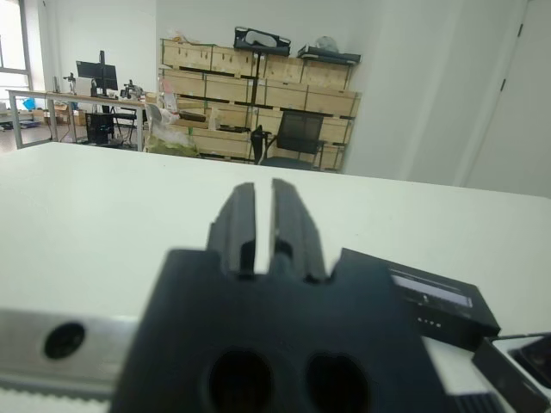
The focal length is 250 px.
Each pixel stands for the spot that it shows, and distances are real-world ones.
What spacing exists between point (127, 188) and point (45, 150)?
287 mm

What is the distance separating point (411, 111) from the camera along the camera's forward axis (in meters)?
2.195

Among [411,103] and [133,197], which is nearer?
[133,197]

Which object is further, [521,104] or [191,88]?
[191,88]

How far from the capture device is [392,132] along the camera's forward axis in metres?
2.302

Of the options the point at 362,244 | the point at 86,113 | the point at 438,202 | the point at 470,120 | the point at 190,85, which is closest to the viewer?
the point at 362,244

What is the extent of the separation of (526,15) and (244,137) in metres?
2.405

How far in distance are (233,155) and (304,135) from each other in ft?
2.366

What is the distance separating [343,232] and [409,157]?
2398 mm

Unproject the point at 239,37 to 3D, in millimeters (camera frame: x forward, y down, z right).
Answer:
(2283, -1536, -185)

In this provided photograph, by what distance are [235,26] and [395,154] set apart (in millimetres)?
1921

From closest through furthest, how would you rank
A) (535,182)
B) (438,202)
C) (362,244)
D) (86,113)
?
1. (362,244)
2. (438,202)
3. (535,182)
4. (86,113)

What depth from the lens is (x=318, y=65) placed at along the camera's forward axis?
233.9 centimetres

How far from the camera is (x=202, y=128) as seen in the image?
101.84 inches

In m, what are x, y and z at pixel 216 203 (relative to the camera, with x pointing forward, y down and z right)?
(0.373, -0.006, -0.064)

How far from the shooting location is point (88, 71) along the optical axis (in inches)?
116.29

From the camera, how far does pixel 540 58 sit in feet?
5.400

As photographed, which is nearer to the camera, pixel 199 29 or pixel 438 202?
pixel 438 202

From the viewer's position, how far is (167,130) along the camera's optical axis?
226.6 centimetres

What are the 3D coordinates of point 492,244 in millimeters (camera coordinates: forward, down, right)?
(357, 53, 330)

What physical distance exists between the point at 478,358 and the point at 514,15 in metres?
2.904

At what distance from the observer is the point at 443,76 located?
80.20 inches

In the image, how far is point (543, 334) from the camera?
0.543 ft
